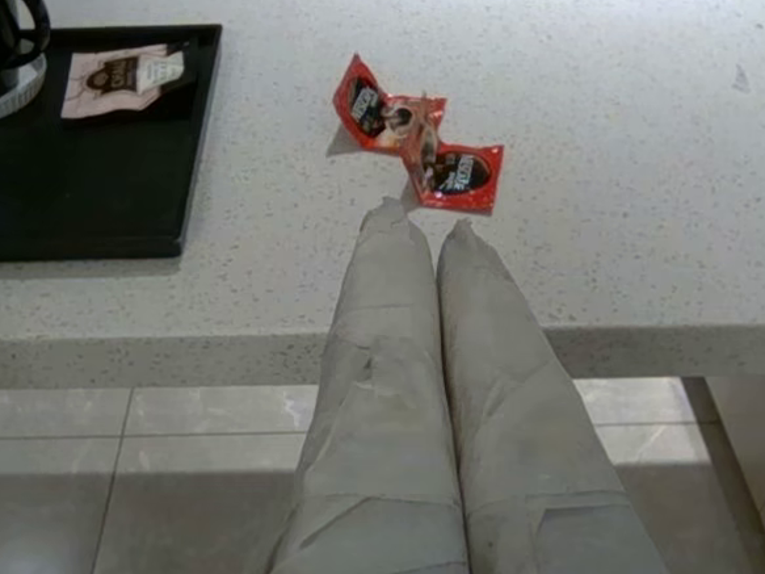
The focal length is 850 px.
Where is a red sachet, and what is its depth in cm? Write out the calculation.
Pixel: (453, 171)
Endpoints: (403, 160), (499, 176)
Size in pixels = √((499 − 403)² + (176 − 160)²) = 97 px
Real size ≈ 5.6 cm
Distance from the camera = focal length × real size / size in pixels = 850 × 5.6 / 97 = 49.1 cm
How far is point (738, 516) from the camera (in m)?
1.408
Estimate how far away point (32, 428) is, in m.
1.507
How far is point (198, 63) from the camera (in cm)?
57.1
